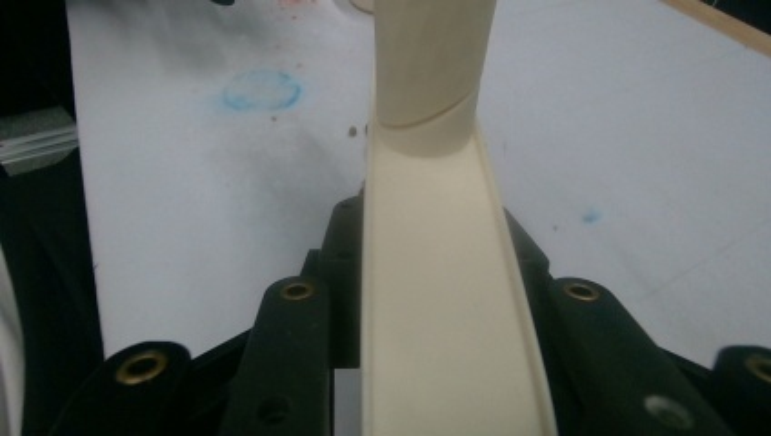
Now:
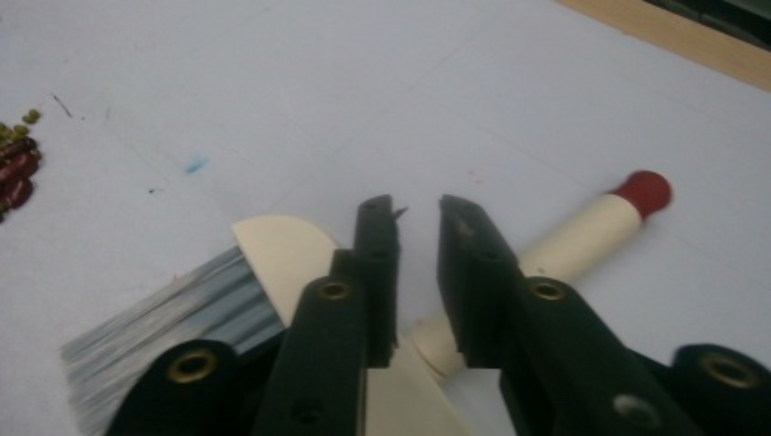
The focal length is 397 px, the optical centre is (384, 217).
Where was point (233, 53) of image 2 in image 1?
[603, 122]
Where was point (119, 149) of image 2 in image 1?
[519, 180]
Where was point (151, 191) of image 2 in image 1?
[553, 228]
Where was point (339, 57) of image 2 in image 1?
[708, 152]
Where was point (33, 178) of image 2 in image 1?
hidden
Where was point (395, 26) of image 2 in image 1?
[763, 135]
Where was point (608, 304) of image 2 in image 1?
out of view
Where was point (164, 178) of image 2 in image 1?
[563, 220]
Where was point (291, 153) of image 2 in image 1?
[679, 233]
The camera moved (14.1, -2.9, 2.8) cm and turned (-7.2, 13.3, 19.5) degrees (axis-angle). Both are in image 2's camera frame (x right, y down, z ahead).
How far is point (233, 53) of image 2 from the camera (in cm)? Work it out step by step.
In image 1: (603, 122)
Lens distortion: small
Corrected for the turn = (603, 122) rotated by (7.2, -13.3, -19.5) degrees = (454, 27)
Parallax in x = 454 − 233 = 221 px
Pixels from centre = 454 − 384 = 70 px
Depth = (focal length × move right − pixels from centre × move ahead) ÷ parallax = (397 × 14.1 − 70 × 2.8) ÷ 221 = (5597.7 − 196) ÷ 221 = 5401.7 ÷ 221 = 24.4 cm
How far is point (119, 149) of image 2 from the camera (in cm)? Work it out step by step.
In image 1: (519, 180)
Lens distortion: small
Corrected for the turn = (519, 180) rotated by (7.2, -13.3, -19.5) degrees = (398, 105)
Parallax in x = 398 − 119 = 279 px
Pixels from centre = 398 − 384 = 14 px
Depth = (focal length × move right − pixels from centre × move ahead) ÷ parallax = (397 × 14.1 − 14 × 2.8) ÷ 279 = (5597.7 − 39.2) ÷ 279 = 5558.5 ÷ 279 = 19.9 cm
